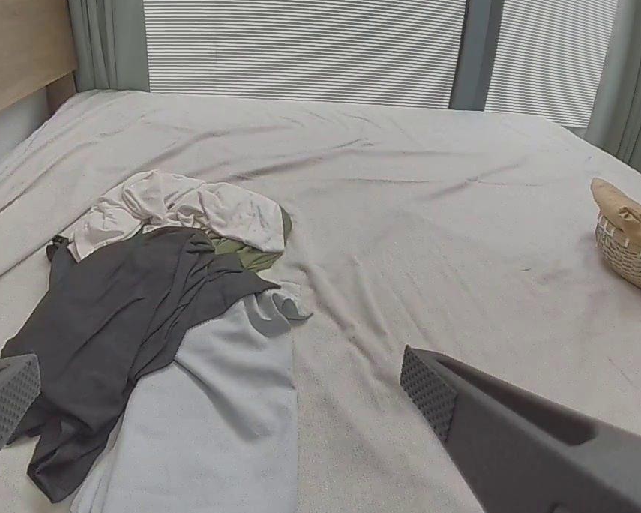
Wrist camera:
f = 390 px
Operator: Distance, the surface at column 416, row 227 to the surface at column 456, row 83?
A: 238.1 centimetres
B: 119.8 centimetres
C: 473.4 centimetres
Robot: B
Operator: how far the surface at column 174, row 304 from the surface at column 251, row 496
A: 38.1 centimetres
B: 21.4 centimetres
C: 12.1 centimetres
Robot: B
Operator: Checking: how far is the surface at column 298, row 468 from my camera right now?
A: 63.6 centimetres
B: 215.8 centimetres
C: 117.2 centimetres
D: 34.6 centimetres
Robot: D
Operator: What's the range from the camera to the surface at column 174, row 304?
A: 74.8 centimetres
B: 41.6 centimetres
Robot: B
